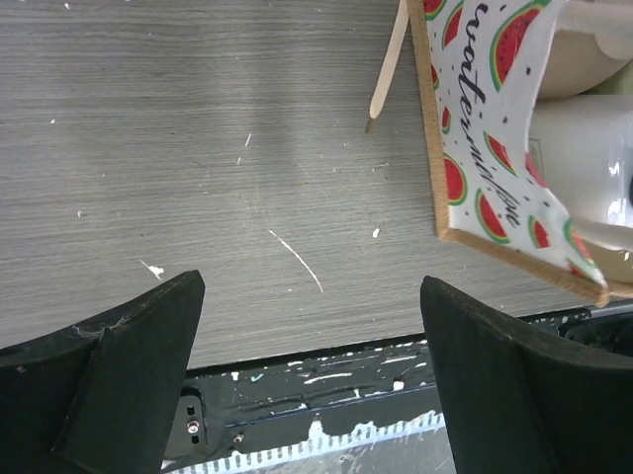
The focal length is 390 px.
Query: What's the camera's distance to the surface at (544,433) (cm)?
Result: About 7.0 centimeters.
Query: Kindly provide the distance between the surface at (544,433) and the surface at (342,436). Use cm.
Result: roughly 39.4 centimeters
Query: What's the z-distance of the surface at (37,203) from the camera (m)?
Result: Roughly 0.273 meters from the viewpoint.
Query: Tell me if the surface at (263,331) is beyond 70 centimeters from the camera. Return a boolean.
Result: False
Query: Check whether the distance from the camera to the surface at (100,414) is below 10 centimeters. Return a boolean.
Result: True
